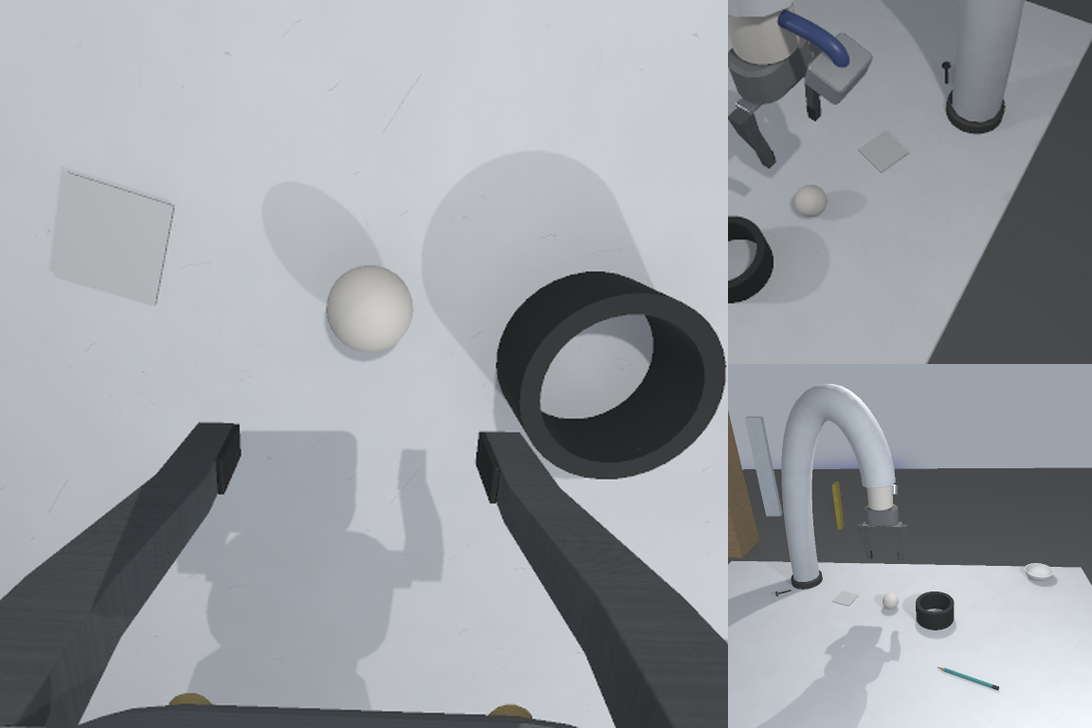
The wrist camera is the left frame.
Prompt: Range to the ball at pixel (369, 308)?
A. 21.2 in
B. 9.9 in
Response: B

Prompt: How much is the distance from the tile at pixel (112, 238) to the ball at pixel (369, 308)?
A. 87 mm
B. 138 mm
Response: B

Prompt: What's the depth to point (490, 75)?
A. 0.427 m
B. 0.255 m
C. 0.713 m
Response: B

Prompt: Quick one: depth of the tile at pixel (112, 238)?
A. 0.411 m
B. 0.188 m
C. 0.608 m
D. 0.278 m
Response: D

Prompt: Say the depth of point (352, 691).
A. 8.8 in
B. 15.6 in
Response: B

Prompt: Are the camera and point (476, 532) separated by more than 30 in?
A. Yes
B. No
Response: B

